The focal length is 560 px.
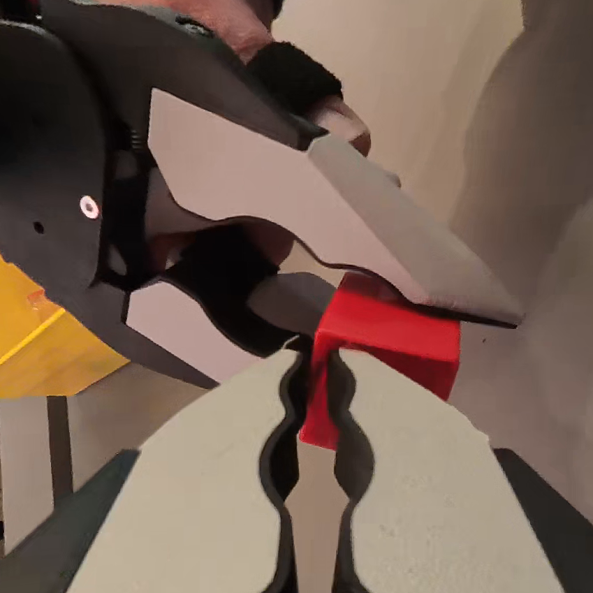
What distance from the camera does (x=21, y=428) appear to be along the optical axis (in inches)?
24.92

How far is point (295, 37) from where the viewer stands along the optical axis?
40.8cm

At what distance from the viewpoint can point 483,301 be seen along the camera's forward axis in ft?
0.437

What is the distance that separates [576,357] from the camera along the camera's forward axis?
0.225m

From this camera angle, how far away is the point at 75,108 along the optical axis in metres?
0.151

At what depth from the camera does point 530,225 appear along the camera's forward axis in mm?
255

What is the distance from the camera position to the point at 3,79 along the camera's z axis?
15.7 cm

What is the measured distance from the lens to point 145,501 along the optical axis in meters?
0.080

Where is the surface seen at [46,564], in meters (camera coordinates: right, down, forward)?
(-0.033, 0.036, 0.070)

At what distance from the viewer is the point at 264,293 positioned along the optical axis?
18.6cm
